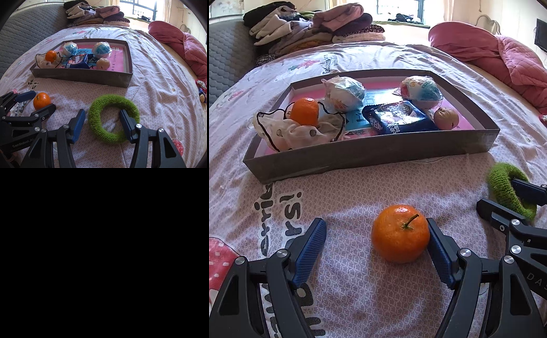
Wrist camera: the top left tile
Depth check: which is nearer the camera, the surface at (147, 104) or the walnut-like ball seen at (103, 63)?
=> the surface at (147, 104)
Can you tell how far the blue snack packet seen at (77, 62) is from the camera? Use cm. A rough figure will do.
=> 17 centimetres
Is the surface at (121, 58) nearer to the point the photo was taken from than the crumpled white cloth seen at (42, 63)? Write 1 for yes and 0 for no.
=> 0
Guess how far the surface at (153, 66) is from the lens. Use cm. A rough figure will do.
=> 21 centimetres
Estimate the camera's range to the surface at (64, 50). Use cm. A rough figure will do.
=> 20 centimetres
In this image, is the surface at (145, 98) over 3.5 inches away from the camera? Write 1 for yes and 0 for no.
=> 1
